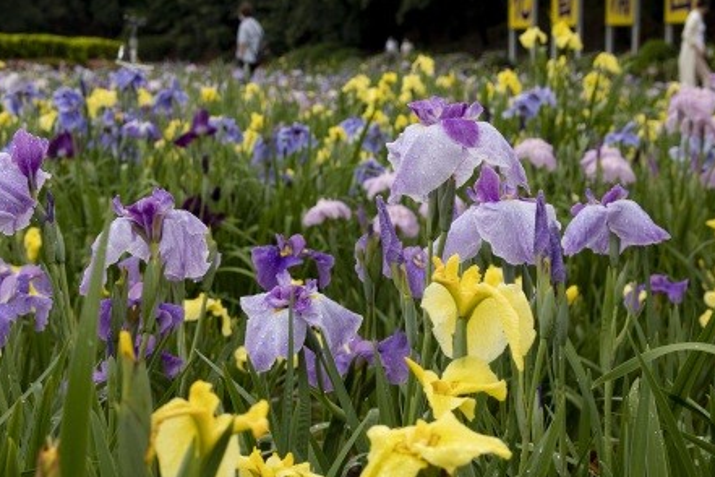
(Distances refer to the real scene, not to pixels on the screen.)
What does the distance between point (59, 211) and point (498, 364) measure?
5.38ft

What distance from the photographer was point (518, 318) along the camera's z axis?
0.71 metres

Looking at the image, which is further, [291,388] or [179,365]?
[179,365]

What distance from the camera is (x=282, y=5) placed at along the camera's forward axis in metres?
30.2

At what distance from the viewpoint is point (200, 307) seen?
130 centimetres

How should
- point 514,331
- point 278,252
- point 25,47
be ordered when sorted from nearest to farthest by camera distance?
point 514,331, point 278,252, point 25,47

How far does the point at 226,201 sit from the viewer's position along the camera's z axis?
289 centimetres

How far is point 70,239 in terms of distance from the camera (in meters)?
2.17

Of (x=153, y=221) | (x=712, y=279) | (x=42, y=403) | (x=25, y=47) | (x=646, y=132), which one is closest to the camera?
(x=42, y=403)

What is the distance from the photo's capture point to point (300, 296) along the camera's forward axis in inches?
44.7

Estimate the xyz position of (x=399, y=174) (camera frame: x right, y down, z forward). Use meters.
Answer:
(0.04, -0.06, 1.06)

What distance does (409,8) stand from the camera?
2655 cm

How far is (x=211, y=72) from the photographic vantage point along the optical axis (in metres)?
9.93

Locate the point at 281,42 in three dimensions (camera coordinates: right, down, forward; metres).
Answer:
(-2.02, -5.19, 31.00)

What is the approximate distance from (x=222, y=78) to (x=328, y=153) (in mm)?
5736

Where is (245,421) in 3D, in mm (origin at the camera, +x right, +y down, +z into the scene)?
(-47, 76, 488)

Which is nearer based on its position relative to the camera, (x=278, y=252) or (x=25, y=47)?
(x=278, y=252)

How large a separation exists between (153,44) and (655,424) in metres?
34.6

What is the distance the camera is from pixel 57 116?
11.7 ft

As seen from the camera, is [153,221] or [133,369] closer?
[133,369]

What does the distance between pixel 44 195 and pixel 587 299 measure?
1.24 m

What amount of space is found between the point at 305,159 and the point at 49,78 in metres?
5.43

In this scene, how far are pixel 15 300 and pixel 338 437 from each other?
0.40 metres
